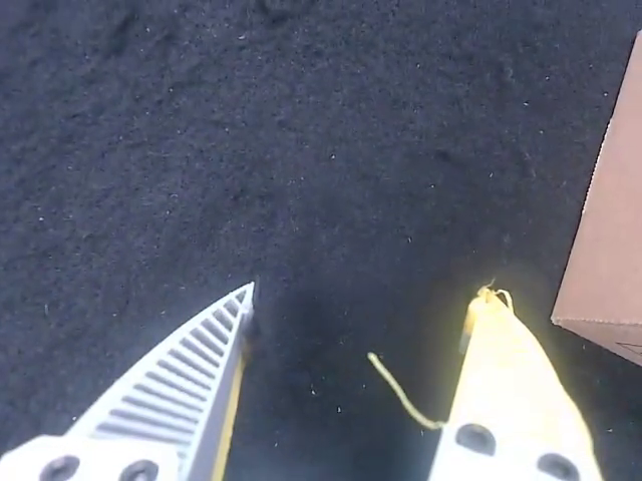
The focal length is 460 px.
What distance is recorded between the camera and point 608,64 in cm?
22.0

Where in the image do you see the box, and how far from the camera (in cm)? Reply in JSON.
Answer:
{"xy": [612, 251], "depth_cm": 17.9}

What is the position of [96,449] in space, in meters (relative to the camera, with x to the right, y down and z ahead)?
(-0.034, 0.034, 0.072)

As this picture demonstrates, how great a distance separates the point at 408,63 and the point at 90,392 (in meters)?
0.178

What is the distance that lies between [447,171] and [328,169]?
0.171ft

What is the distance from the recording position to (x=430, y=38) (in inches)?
7.93

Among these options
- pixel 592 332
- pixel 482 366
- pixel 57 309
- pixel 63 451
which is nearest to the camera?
pixel 63 451

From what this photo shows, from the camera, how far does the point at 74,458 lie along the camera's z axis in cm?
7.0

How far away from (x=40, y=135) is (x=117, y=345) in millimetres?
79

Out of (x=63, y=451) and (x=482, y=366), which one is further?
(x=482, y=366)

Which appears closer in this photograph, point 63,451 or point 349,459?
point 63,451

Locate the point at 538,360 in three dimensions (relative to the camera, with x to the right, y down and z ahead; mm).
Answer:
(49, 27, 99)

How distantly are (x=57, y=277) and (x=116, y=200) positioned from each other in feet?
0.107

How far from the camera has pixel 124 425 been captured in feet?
0.272

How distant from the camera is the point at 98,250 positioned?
16.2cm

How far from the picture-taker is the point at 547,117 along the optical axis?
0.208m

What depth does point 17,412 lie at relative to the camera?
0.150 meters

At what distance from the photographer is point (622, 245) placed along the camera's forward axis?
0.577ft
